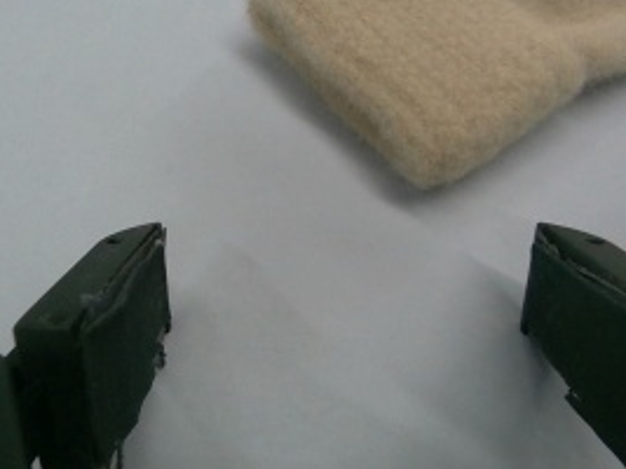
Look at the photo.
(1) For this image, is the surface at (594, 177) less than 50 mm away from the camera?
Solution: No.
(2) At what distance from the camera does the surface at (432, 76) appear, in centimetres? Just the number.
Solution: 11.7
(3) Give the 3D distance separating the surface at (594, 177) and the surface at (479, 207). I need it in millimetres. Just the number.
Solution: 32
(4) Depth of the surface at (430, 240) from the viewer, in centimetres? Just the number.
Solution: 11.7
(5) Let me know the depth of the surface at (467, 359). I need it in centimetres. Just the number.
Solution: 10.5
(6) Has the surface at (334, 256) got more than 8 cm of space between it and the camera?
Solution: Yes.
